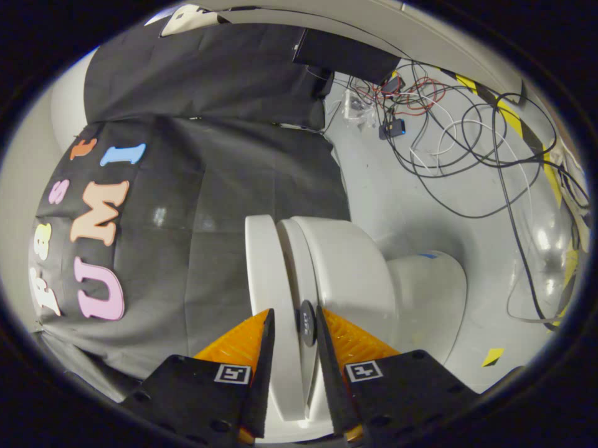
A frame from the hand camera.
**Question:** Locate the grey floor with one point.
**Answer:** (425, 223)

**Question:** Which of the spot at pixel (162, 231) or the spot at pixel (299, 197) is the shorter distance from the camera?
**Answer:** The spot at pixel (162, 231), it seems.

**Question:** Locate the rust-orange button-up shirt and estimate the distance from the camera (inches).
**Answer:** I can't spot any rust-orange button-up shirt.

